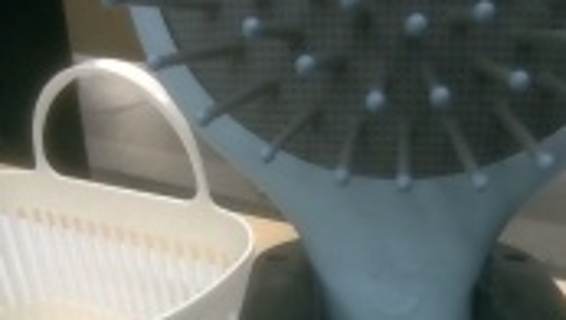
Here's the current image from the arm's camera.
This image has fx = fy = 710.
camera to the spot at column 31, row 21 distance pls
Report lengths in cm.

160.6 cm

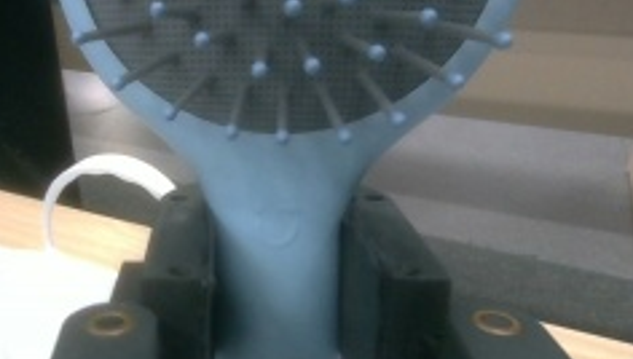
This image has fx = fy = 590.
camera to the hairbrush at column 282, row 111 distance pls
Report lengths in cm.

8.0 cm

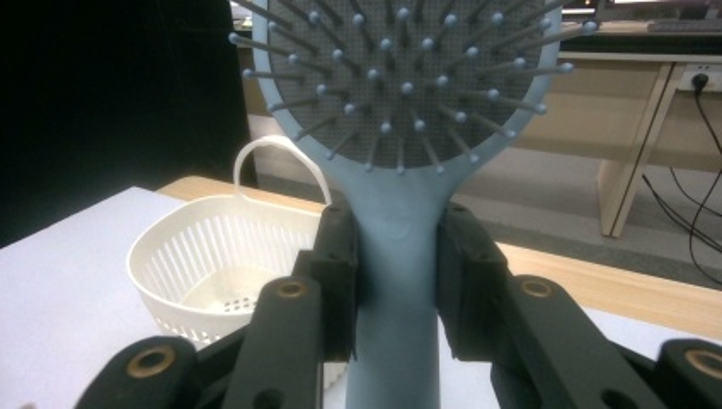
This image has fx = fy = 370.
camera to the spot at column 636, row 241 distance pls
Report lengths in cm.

155.2 cm

